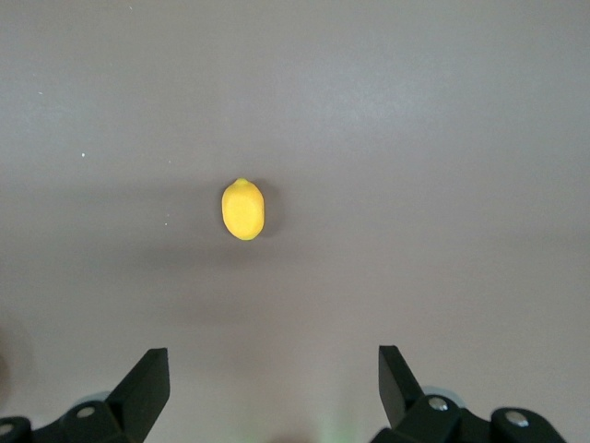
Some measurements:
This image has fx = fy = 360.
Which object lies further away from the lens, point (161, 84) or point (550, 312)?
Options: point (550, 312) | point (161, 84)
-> point (550, 312)
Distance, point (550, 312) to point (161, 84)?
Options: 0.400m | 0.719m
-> 0.719m
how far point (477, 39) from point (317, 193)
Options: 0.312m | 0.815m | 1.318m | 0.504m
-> 0.312m
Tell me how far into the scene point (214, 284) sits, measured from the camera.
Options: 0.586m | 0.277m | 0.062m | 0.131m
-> 0.586m
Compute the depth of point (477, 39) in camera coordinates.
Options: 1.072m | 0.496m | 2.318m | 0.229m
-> 0.496m
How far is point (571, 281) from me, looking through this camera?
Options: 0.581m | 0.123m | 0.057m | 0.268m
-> 0.581m
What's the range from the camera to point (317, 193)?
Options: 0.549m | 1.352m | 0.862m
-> 0.549m
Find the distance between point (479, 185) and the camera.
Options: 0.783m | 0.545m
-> 0.545m
